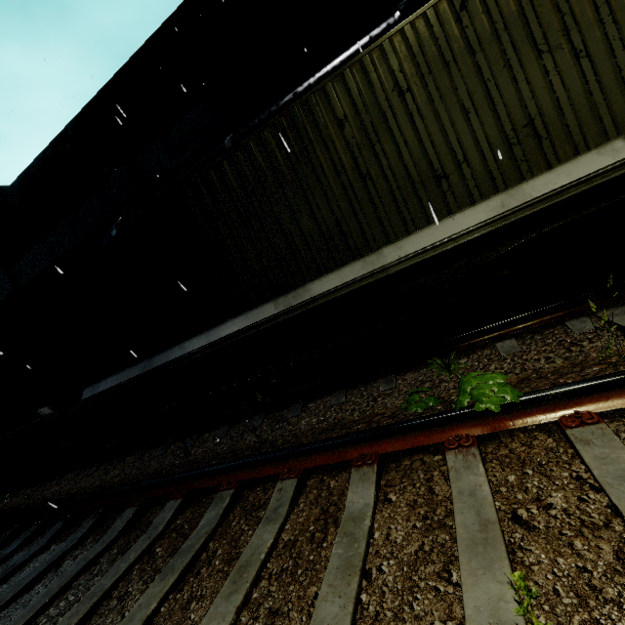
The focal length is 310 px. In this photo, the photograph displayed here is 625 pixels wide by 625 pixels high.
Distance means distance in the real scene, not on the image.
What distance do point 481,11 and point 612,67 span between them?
1.54m

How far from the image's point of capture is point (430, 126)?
398 centimetres

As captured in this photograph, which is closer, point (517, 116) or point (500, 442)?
point (500, 442)

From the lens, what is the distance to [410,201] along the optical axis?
13.9 ft

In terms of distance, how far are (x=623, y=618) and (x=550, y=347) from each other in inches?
112

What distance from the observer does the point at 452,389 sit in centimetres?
363

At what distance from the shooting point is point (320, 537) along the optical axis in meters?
2.22

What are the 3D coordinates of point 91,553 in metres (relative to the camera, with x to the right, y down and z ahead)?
(-2.32, 2.52, 3.28)

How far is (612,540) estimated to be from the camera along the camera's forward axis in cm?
144

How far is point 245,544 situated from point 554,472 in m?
2.26

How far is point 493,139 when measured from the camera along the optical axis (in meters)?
3.79

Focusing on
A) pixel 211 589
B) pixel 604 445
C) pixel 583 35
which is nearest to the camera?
pixel 604 445

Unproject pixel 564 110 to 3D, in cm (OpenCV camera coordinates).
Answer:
(283, -226, 350)

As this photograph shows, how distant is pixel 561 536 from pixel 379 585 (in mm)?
961

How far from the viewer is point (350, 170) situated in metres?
4.40

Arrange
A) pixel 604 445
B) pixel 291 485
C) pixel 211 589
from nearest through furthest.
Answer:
1. pixel 604 445
2. pixel 211 589
3. pixel 291 485

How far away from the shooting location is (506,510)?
1.81 m

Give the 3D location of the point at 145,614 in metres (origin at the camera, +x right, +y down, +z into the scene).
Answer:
(-1.15, 2.07, 2.14)

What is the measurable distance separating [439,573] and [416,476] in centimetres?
77

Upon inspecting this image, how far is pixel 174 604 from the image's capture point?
2.20m

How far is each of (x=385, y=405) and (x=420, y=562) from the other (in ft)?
7.41

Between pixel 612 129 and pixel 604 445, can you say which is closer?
pixel 604 445

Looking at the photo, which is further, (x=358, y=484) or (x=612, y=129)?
(x=612, y=129)
